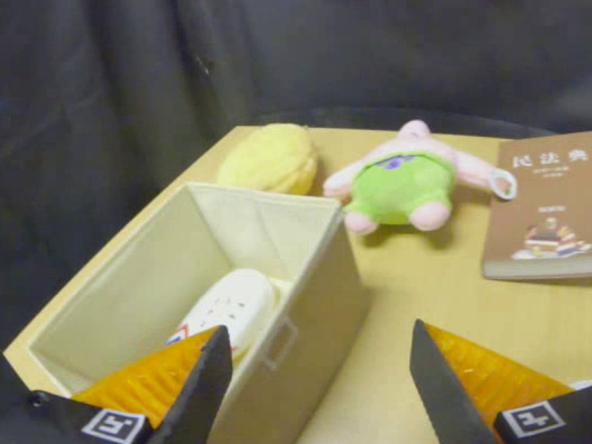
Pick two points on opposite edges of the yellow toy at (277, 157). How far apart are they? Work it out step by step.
Real size ≈ 13.6 cm
Edges: (232, 152), (317, 162)
Apparent size = √((317 - 232)² + (162 - 152)²) = 86 px
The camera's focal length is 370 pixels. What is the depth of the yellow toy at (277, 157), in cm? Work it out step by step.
Distance from the camera = focal length · real size / apparent size = 370 · 13.6 / 86 = 58.5 cm
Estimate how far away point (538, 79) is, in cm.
62.3
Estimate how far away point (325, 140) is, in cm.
73.1
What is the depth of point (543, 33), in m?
0.556
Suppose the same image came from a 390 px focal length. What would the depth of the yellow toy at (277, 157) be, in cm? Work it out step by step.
Distance from the camera = focal length · real size / apparent size = 390 · 13.6 / 86 = 61.7 cm
